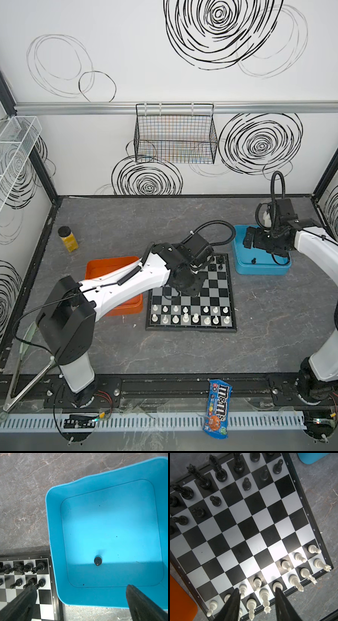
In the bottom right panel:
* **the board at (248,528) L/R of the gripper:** Left
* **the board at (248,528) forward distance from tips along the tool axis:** 106 millimetres
